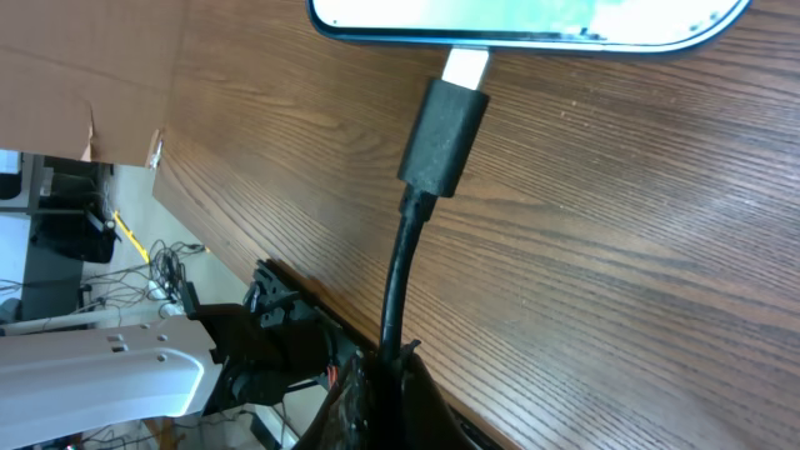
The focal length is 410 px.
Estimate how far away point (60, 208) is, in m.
3.13
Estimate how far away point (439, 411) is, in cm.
6.5
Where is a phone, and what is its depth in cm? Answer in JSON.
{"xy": [565, 25], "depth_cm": 6.0}
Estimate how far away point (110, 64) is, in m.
0.66
